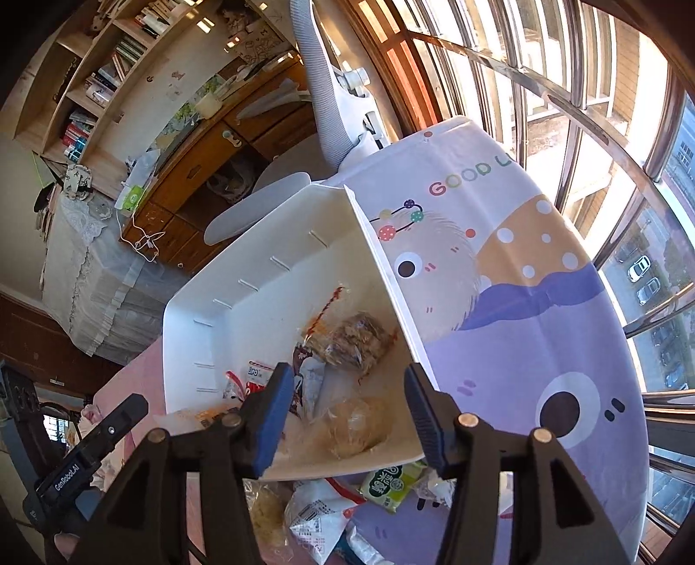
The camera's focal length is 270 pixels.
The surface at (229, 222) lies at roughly forty-three centimetres from the camera.
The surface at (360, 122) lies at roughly forty-five centimetres from the camera.
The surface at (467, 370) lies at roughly twenty-one centimetres from the camera.
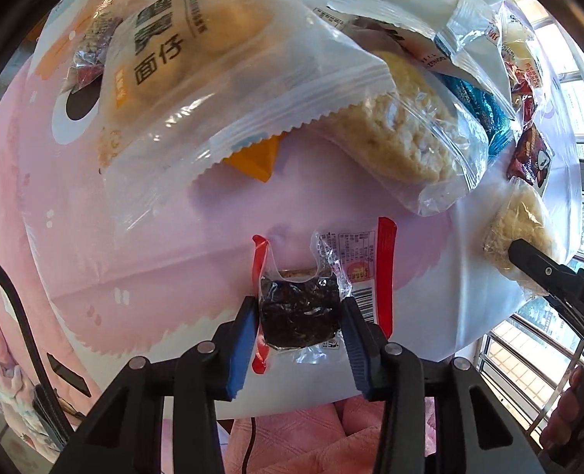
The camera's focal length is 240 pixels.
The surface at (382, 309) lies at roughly thirteen centimetres from the camera.
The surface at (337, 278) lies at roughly twelve centimetres from the camera.
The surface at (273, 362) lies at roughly fourteen centimetres from the camera.
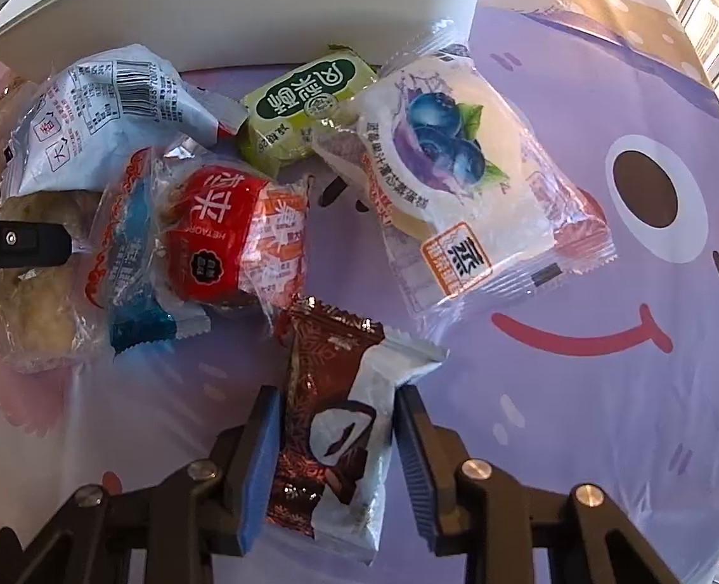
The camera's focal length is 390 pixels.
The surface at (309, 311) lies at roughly eleven centimetres from the camera.
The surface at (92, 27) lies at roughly eleven centimetres from the camera.
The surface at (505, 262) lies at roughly nine centimetres from the camera.
